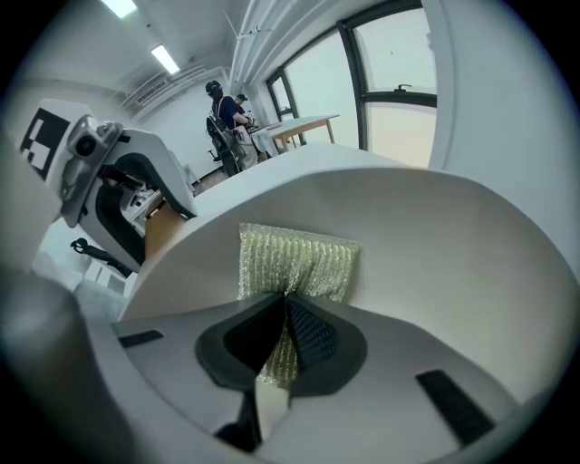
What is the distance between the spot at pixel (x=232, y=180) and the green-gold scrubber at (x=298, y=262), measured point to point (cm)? 42.0
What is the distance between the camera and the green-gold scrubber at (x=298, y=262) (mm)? 120
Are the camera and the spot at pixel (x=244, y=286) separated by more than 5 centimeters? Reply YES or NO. YES
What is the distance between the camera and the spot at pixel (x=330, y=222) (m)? 0.117
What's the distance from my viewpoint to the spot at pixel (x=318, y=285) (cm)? 11.8
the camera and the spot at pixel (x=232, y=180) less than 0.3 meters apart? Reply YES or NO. NO
